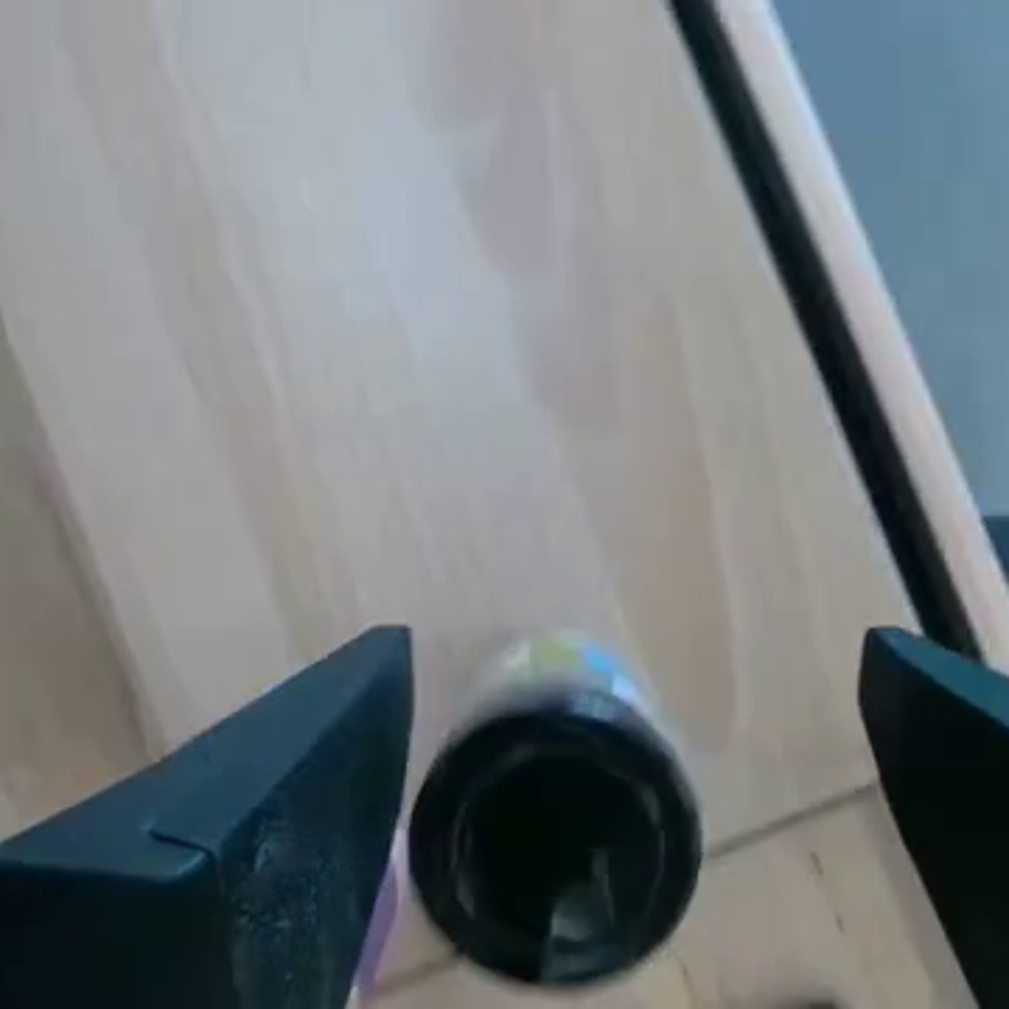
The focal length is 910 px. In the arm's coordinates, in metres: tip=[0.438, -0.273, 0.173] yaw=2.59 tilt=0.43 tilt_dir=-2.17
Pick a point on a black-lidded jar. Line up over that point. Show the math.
Black-lidded jar: pixel (556, 825)
Where the gripper would land: (586, 613)
Error right in the picture ≈ -0.010 m
Error up in the picture ≈ -0.027 m
Picture right, in the arm's axes = (cos(yaw), sin(yaw)) = (cos(2.59), sin(2.59)) = (-0.852, 0.524)
Picture up, in the arm's axes = (-sin(yaw), cos(yaw)) = (-0.524, -0.852)
Move = error right * picture right + error up * picture up = -0.010 * (-0.852, 0.524) + (-0.027) * (-0.524, -0.852) = (0.023, 0.018) m
Target = tip + move = (0.438, -0.273) + (0.023, 0.018) = (0.461, -0.255) m
Distance to move = sqrt(0.023^2 + 0.018^2) = 0.029 m
Lined up before moving (within 0.02 m)? 0.029 >= 0.02, so no
